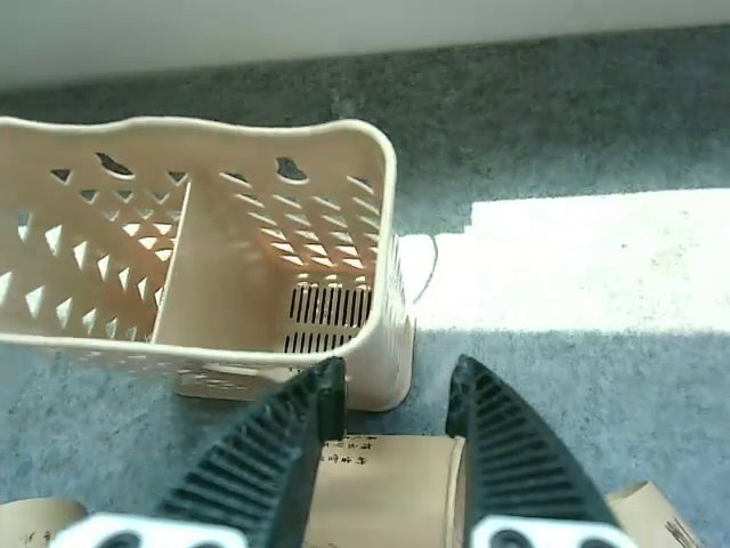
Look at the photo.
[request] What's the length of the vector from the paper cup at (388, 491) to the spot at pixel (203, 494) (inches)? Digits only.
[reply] 5.6
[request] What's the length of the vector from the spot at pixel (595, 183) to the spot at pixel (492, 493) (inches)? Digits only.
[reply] 10.6
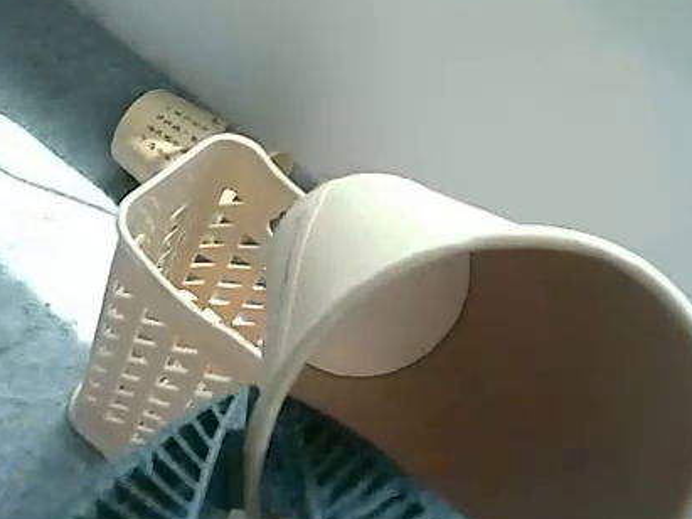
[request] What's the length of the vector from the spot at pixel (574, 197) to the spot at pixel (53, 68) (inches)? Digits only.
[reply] 13.4
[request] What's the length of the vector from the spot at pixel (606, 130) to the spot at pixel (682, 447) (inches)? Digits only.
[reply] 11.9
